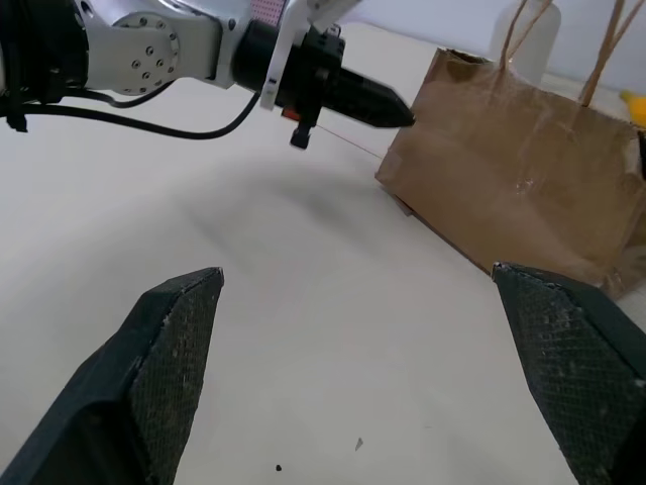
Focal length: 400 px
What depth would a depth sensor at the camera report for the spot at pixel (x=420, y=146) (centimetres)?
~33.5 cm
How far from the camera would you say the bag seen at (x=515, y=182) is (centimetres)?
~27.1 cm
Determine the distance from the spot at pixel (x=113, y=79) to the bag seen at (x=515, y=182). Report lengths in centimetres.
~26.9 cm
